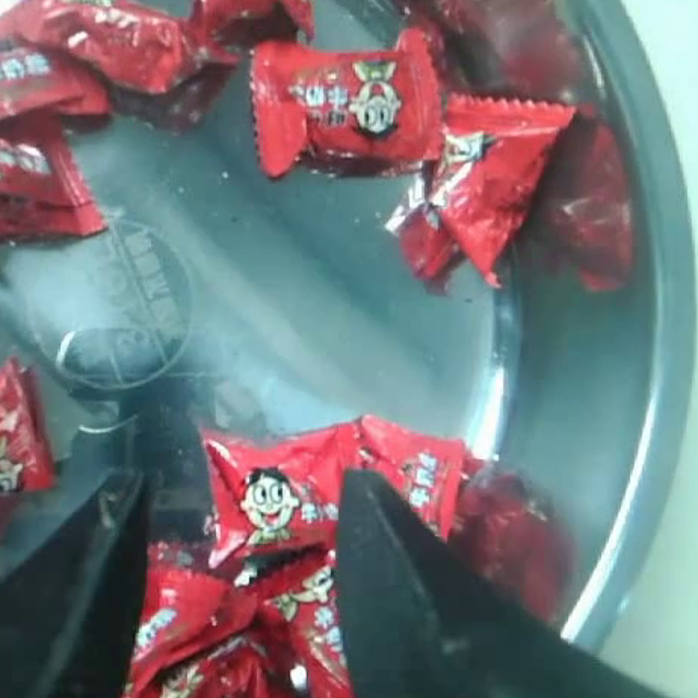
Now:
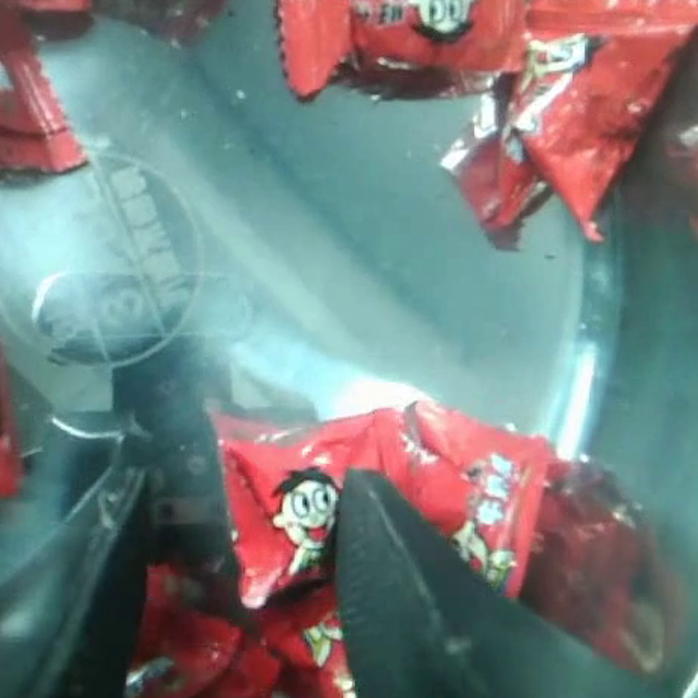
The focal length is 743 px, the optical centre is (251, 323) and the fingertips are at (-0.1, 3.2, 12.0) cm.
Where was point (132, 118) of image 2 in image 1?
[141, 194]
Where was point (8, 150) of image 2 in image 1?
[46, 219]
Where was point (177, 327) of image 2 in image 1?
[175, 355]
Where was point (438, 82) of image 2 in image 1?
[378, 165]
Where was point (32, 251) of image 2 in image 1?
[64, 297]
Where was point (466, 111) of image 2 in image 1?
[402, 186]
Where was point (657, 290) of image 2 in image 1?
[550, 327]
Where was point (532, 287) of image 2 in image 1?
[454, 324]
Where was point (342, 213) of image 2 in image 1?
[306, 265]
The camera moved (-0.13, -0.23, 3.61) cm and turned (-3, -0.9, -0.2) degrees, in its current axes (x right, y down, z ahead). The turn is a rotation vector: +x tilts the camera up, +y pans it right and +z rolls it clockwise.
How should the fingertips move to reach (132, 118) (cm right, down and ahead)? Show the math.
Same point in image 1: (141, 194)
Lens distortion: small
Corrected for the turn = (141, 194) rotated by (3, 0.9, 0.2) degrees = (152, 153)
Disparity in y = 153 - 118 = 35 px
Pixels from centre = 153 - 323 = -170 px
Depth = (focal length * move down - pixels from centre * move ahead) / disparity = (743 * (-0.23) - (-170) * 3.61) / 35 = (-170.89 - (-613.7)) / 35 = 442.81 / 35 = 12.7 cm
Right of the camera = (x - centre x) * depth / focal length = (132 - 251) * 12.7 / 743 = -2.0 cm
Down from the camera = (y - centre y) * depth / focal length = (118 - 323) * 12.7 / 743 = -3.5 cm
Offset = (right, down, depth) - fingertips = (-2.0, -3.5, 12.7) - (-0.1, 3.2, 12.0) = (-1.9, -6.7, 0.7) cm
Would the fingertips close on that exact spot? no
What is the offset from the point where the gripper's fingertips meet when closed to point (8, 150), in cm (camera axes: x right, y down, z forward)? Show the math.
Same point in image 1: (46, 219)
Lens distortion: small
Corrected for the turn = (46, 219) rotated by (3, 0.9, 0.2) degrees = (57, 179)
Disparity in x = 57 - 8 = 49 px
Pixels from centre = 57 - 251 = -194 px
Depth = (focal length * move right - pixels from centre * move ahead) / disparity = (743 * (-0.13) - (-194) * 3.61) / 49 = (-96.59 - (-700.34)) / 49 = 603.75 / 49 = 12.3 cm
Right of the camera = (x - centre x) * depth / focal length = (8 - 251) * 12.3 / 743 = -4.0 cm
Down from the camera = (y - centre y) * depth / focal length = (150 - 323) * 12.3 / 743 = -2.9 cm
Offset = (right, down, depth) - fingertips = (-4.0, -2.9, 12.3) - (-0.1, 3.2, 12.0) = (-3.9, -6.1, 0.3) cm
Would the fingertips close on that exact spot? no
